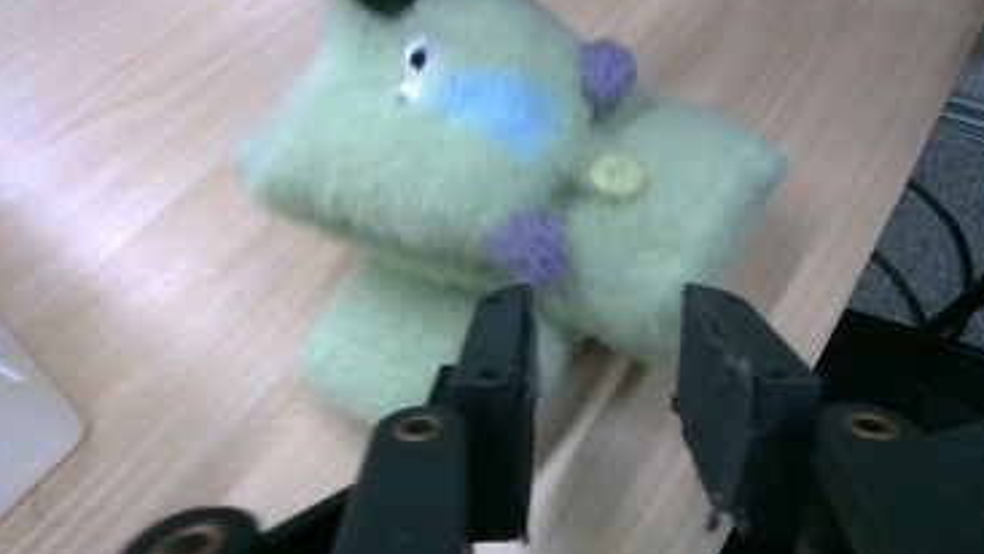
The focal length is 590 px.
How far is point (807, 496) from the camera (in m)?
0.073
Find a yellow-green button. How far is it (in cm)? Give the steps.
Location: (614, 173)
Endpoints: (590, 174), (643, 174)
Apparent span = 643 - 590 = 53 px
Physical span ≈ 1.2 cm
Distance = focal length · physical span / apparent span = 590 · 1.2 / 53 = 13.4 cm
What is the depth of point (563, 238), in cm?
12.2
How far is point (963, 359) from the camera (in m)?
0.290
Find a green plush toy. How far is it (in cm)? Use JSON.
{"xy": [512, 181], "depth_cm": 11.7}
